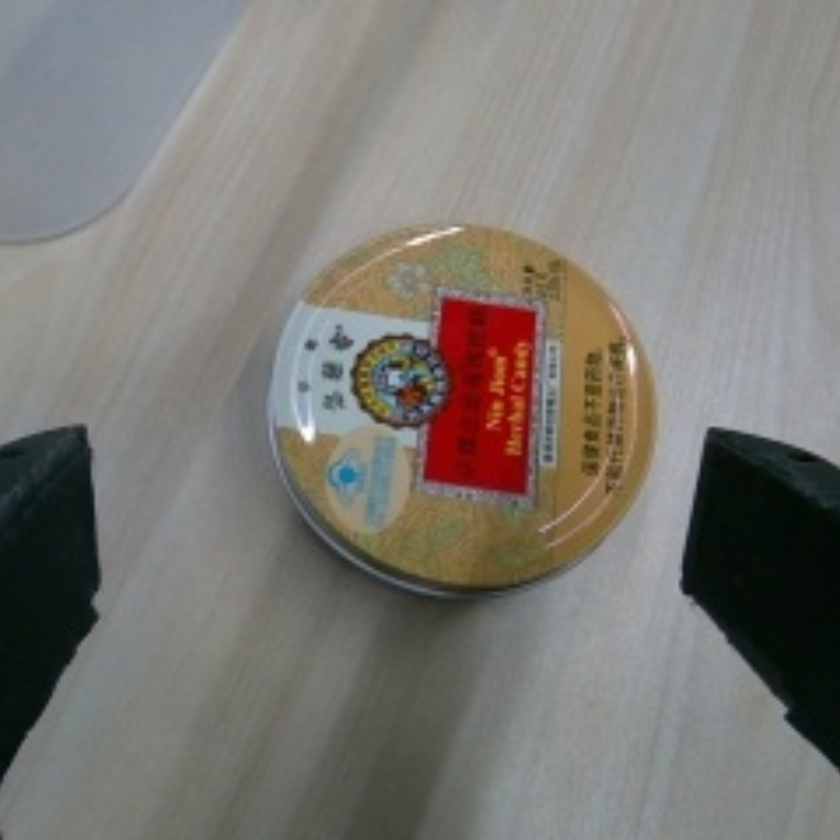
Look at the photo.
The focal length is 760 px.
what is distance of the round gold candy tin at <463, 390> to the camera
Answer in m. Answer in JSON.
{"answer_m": 0.137}
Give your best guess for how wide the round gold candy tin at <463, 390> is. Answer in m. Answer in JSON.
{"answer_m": 0.069}
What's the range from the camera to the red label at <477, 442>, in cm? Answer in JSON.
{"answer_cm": 13.4}
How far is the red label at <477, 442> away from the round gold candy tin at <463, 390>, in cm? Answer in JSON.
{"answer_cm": 1.0}
